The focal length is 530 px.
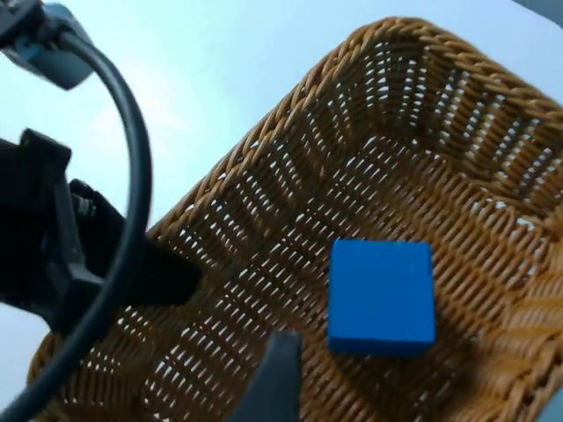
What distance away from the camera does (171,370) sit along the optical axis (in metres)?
0.366

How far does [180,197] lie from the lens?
1.551 feet

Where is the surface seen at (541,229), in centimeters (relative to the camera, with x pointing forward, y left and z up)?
(36.4, -17.5, -0.2)

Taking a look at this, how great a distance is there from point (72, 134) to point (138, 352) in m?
0.257

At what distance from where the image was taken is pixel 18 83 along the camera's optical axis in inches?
21.54

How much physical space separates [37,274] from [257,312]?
20.4 cm

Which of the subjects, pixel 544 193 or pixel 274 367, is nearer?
pixel 274 367

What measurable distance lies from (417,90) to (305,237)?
0.129m

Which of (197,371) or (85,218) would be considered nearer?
(85,218)

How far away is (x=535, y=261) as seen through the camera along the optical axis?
35.7 centimetres

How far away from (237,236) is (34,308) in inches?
7.20

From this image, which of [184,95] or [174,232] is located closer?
[174,232]

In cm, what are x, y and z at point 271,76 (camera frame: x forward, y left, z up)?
(51.5, 0.9, 14.4)

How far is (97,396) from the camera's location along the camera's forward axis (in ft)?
1.045

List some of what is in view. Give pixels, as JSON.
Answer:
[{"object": "blue cube", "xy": [383, 296]}, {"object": "basket", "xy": [290, 97]}]

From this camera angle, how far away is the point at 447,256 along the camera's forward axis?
1.232ft

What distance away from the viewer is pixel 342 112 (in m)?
0.370

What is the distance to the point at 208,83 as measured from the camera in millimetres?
520
